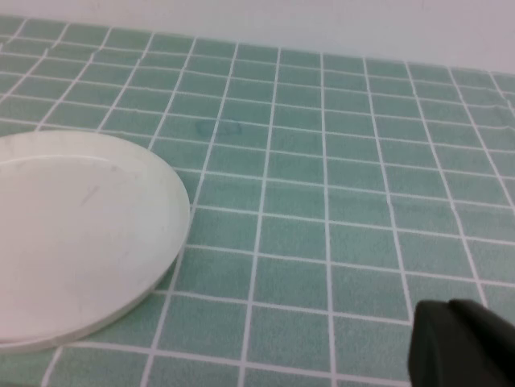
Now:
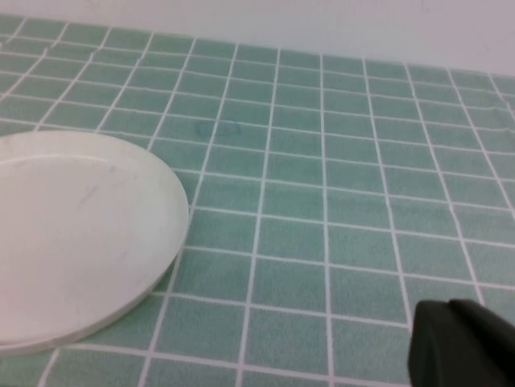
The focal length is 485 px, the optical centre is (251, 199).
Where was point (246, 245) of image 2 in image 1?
[248, 244]
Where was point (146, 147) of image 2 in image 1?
[147, 146]
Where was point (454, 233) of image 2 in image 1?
[455, 231]
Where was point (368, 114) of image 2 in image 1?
[369, 113]
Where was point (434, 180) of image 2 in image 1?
[435, 178]
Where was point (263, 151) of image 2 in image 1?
[264, 150]
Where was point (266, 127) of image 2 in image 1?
[267, 126]
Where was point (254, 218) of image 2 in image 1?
[255, 216]
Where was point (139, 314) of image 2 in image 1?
[141, 312]
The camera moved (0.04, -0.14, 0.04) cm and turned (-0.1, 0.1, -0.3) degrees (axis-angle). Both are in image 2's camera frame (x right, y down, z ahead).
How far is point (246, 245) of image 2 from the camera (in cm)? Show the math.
Same point in image 1: (248, 244)
Lens distortion: small
With the camera's turn undone = (248, 244) rotated by (0.1, -0.1, 0.3) degrees = (247, 243)
Parallax in y = 243 - 245 = -2 px, too small to triangulate
Depth: about 33.2 cm
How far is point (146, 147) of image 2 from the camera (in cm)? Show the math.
Same point in image 1: (147, 146)
Lens distortion: small
With the camera's turn undone = (147, 146) rotated by (0.1, -0.1, 0.3) degrees = (146, 145)
Parallax in y = 145 - 147 = -2 px, too small to triangulate
Depth: about 40.8 cm
